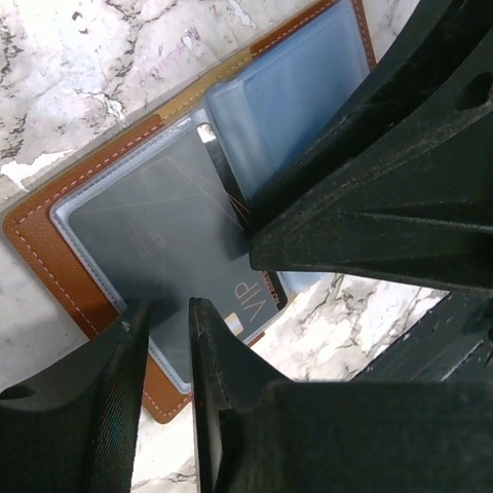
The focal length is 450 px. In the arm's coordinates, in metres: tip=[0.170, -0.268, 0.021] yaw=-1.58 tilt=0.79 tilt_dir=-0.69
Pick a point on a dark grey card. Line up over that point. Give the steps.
Dark grey card: at (157, 230)
Spot straight below the gripper: (157, 299)
Gap right in the image ≈ 0.001 m
Gap up in the image ≈ 0.025 m
Image right, in the arm's axes = (cos(yaw), sin(yaw)) = (cos(-1.58), sin(-1.58)) = (-0.009, -1.000)
Image up, in the arm's axes = (-sin(yaw), cos(yaw)) = (1.000, -0.009)
Move = gap right × image right + gap up × image up = 0.001 × (-0.009, -1.000) + 0.025 × (1.000, -0.009) = (0.025, -0.001) m
Goal = tip + move = (0.170, -0.268) + (0.025, -0.001) = (0.195, -0.269) m
Length of the move = √(0.025² + (-0.001)²) = 0.025 m
Lined up before the move (within 0.02 m)? 0.025 ≥ 0.02, so no
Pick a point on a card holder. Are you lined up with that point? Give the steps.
Card holder: at (248, 79)
Spot straight below the gripper: (157, 299)
Gap right in the image ≈ 0.032 m
Gap up in the image ≈ 0.073 m
Image right, in the arm's axes = (cos(yaw), sin(yaw)) = (cos(-1.58), sin(-1.58)) = (-0.009, -1.000)
Image up, in the arm's axes = (-sin(yaw), cos(yaw)) = (1.000, -0.009)
Move = gap right × image right + gap up × image up = 0.032 × (-0.009, -1.000) + 0.073 × (1.000, -0.009) = (0.073, -0.033) m
Goal = tip + move = (0.170, -0.268) + (0.073, -0.033) = (0.243, -0.301) m
Length of the move = √(0.073² + (-0.033)²) = 0.080 m
Lined up (within 0.02 m)? 0.080 ≥ 0.02, so no
